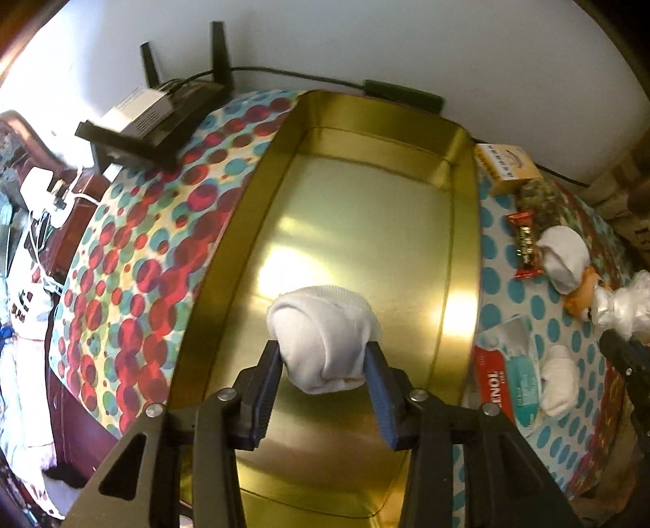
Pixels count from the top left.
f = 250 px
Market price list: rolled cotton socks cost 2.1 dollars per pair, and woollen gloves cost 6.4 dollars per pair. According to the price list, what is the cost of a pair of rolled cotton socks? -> A pair of rolled cotton socks costs 2.1 dollars.
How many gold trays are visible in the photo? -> There is one gold tray visible in the photo.
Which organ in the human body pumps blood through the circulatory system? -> The heart pumps blood through the circulatory system.
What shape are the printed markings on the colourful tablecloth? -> Round dots
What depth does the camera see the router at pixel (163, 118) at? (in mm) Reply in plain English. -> From the lens, the router at pixel (163, 118) is about 199 mm away.
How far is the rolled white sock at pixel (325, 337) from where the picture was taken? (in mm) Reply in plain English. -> From the lens, the rolled white sock at pixel (325, 337) is about 106 mm away.
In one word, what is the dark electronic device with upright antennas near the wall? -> Router
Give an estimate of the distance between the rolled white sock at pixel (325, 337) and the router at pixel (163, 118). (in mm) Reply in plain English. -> The rolled white sock at pixel (325, 337) and the router at pixel (163, 118) are 295 mm apart.
